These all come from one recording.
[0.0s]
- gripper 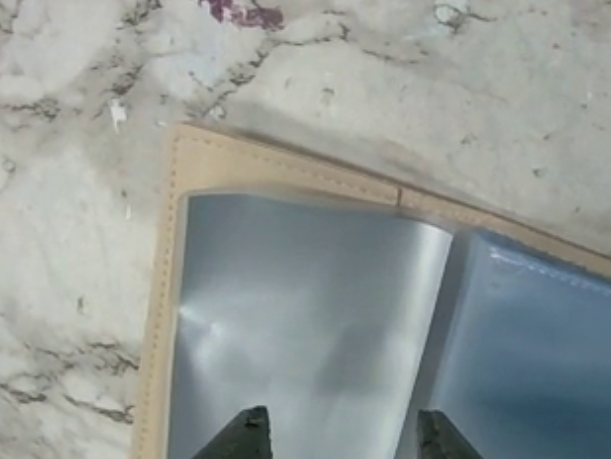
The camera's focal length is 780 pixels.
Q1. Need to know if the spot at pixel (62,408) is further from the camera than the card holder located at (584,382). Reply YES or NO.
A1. YES

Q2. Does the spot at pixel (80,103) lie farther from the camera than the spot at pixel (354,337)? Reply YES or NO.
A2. YES

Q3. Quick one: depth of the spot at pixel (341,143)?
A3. 0.184 m

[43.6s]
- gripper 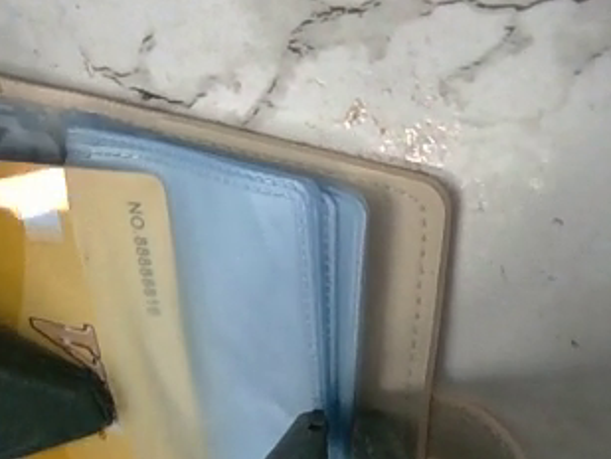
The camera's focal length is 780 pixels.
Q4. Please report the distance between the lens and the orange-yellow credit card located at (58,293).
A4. 0.166 m

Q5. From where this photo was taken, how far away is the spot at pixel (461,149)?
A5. 0.118 m

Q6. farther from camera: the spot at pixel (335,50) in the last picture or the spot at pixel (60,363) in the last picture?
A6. the spot at pixel (60,363) in the last picture

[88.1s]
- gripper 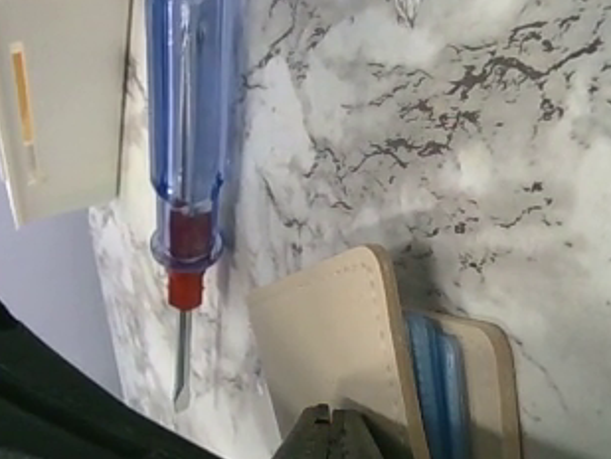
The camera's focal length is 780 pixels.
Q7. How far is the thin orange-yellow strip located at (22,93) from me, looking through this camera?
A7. 0.370 m

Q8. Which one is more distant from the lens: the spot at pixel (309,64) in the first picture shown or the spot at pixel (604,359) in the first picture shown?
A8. the spot at pixel (309,64) in the first picture shown

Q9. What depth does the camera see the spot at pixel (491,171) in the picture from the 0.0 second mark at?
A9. 0.164 m

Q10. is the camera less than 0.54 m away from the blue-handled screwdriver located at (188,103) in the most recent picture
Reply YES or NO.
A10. YES

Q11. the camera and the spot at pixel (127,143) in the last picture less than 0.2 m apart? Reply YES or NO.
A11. NO

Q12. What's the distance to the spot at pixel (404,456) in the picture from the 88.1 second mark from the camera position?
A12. 0.126 m

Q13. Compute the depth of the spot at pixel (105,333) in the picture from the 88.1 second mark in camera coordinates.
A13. 0.766 m

